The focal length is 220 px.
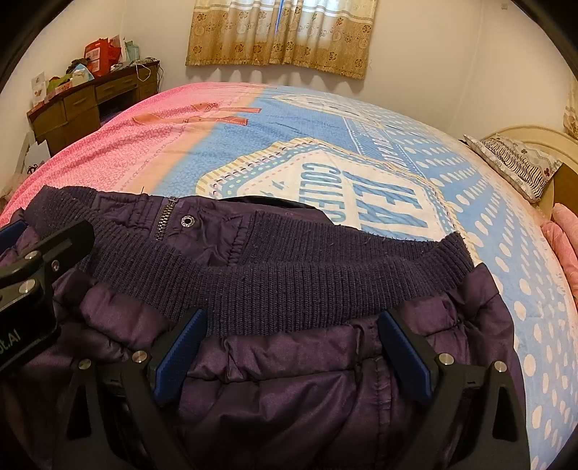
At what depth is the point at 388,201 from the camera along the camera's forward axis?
0.800 feet

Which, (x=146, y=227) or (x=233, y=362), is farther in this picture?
(x=146, y=227)

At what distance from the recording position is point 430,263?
0.122 metres

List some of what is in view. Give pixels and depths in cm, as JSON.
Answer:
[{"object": "printed badge", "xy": [361, 192], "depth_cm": 24.6}]

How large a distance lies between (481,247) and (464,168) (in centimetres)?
41.7

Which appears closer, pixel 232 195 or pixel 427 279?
pixel 427 279

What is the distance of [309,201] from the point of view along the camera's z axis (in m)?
0.214

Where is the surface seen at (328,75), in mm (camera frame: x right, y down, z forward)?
(282, -1336, 1306)

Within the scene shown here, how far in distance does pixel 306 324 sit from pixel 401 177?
296 mm

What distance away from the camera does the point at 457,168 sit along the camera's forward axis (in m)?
0.444

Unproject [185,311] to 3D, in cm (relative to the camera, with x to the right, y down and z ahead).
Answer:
(-5.2, 3.1, 9.9)

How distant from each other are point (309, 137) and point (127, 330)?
362mm

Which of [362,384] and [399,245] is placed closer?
[362,384]

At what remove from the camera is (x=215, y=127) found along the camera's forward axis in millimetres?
330

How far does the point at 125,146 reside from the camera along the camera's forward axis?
10.17 inches

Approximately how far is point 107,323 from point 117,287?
0.021 m

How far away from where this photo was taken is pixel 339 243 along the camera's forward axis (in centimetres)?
13.8

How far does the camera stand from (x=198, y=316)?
0.296 feet
